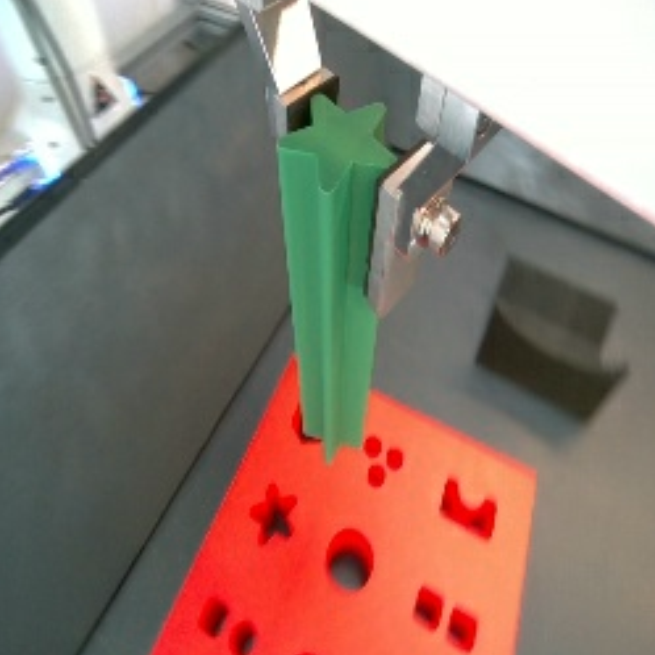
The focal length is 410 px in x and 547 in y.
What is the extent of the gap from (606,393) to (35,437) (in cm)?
49.6

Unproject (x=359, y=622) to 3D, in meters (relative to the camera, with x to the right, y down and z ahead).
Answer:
(0.023, 0.159, 0.295)

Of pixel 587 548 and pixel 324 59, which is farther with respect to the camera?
pixel 324 59

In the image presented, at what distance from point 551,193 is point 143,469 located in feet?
1.816

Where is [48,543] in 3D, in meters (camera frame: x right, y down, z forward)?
(-0.220, 0.128, 0.316)

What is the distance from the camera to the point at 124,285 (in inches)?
14.56

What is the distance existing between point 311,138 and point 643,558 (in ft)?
1.360

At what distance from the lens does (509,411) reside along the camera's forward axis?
0.429m

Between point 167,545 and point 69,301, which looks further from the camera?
point 167,545

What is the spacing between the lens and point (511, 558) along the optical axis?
0.314 meters

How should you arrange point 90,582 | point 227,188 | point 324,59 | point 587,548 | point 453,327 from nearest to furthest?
point 90,582, point 587,548, point 227,188, point 453,327, point 324,59

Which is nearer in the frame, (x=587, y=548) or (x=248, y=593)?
(x=248, y=593)

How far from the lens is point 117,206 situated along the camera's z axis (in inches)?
14.58

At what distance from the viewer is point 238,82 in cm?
46.4

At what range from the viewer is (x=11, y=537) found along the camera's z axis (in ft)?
0.991

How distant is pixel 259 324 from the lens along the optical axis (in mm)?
458

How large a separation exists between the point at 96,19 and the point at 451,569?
1.979 ft

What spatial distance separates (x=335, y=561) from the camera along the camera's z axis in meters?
0.347

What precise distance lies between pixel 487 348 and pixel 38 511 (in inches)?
16.62

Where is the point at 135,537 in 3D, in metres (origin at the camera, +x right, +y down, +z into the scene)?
(-0.170, 0.140, 0.358)

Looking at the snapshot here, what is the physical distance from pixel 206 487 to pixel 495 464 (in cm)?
26.4

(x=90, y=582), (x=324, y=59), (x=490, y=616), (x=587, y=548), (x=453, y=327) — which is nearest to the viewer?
(x=490, y=616)

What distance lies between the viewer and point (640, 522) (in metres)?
0.375
